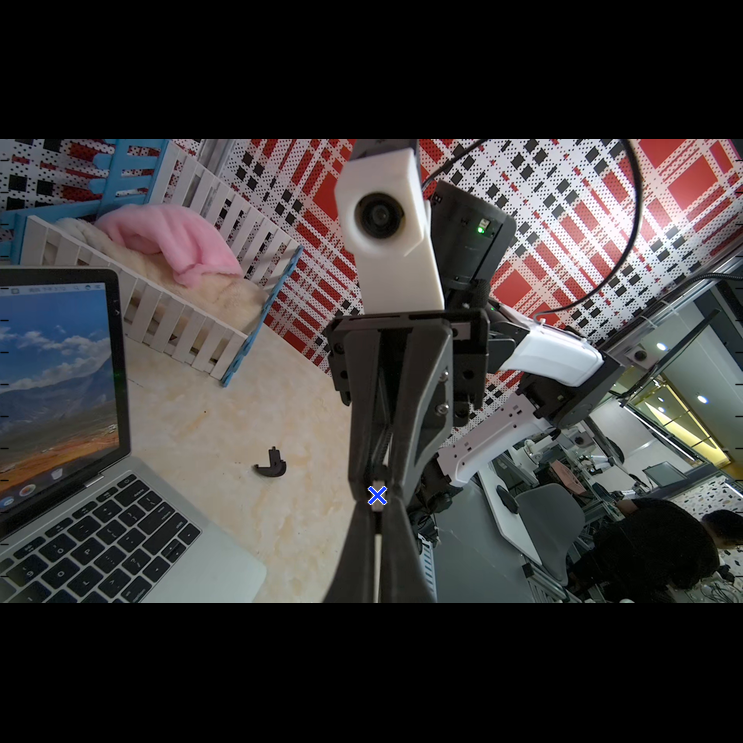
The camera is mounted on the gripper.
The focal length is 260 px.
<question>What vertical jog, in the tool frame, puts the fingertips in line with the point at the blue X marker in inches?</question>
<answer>up 0.4 in</answer>
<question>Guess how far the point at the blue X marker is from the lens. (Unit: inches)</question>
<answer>roughly 3.6 in</answer>
